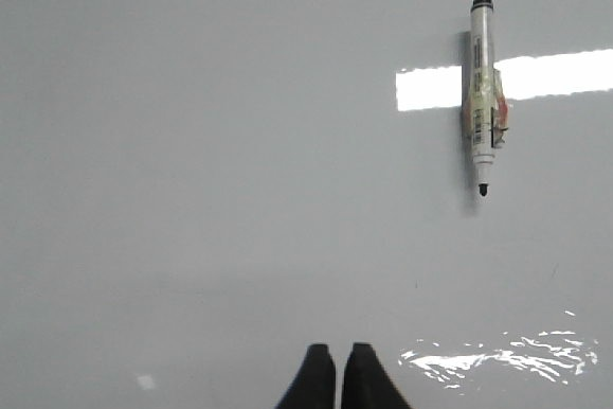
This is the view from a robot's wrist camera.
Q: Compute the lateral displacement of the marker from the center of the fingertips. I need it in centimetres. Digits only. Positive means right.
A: 9.9
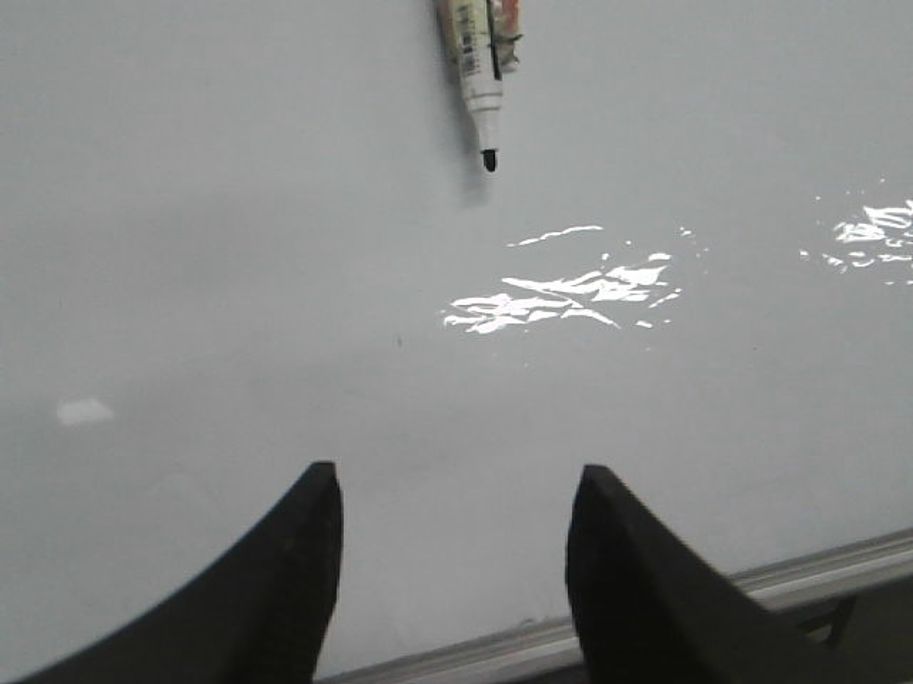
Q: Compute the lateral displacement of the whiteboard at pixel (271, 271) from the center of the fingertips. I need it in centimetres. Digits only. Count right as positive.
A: -6.8
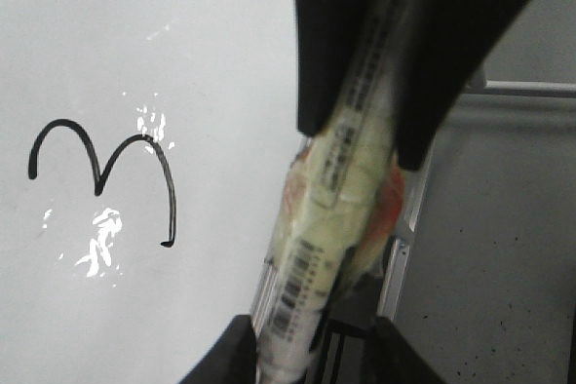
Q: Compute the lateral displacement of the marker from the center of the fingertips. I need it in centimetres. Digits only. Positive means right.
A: 0.6
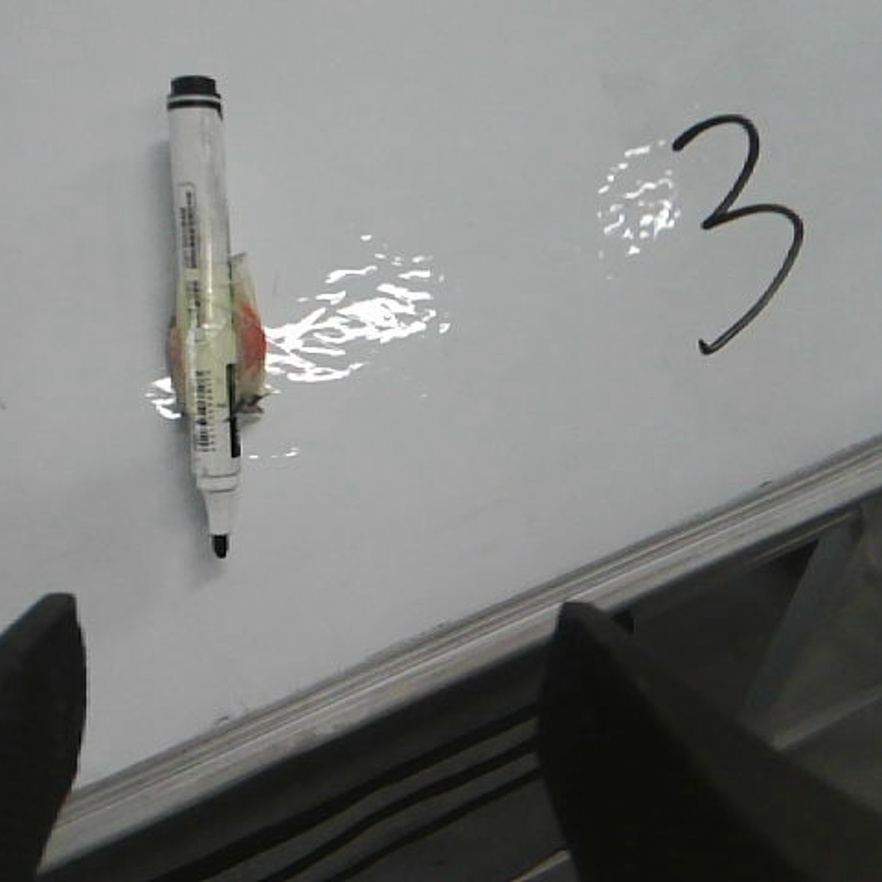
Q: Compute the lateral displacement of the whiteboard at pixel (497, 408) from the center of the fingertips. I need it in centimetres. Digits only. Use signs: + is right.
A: 6.4
